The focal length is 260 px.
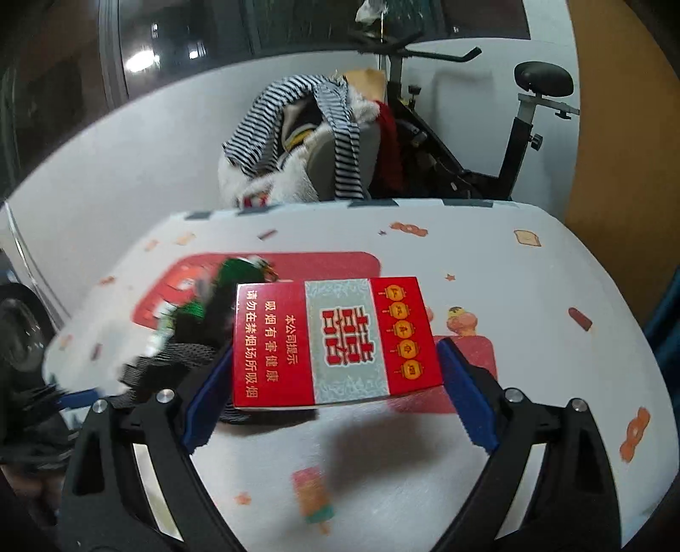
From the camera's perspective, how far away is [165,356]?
0.645 ft

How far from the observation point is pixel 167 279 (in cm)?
38.5

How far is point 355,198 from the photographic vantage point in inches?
28.60

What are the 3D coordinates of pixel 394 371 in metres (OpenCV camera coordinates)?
(0.022, 0.040, 0.098)

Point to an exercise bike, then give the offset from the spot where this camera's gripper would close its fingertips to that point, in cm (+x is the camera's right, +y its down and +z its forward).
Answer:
(516, 156), offset (55.3, -40.4, 49.8)

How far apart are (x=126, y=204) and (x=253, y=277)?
41.05 inches

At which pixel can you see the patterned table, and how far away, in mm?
[510,297], 240 mm

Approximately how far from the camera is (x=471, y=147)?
3.232 feet

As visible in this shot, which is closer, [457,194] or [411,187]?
[457,194]

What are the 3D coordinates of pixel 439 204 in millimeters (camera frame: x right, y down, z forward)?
(183, -126, 447)

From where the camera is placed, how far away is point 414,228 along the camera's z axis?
382mm

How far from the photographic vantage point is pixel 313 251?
1.231 feet

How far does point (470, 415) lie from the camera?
74 millimetres

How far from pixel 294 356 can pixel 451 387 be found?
2.55 inches

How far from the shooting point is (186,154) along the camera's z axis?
89.4cm

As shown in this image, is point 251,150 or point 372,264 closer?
point 372,264

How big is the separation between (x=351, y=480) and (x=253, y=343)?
0.417ft

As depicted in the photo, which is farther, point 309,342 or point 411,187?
point 411,187

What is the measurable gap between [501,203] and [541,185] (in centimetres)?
64.9
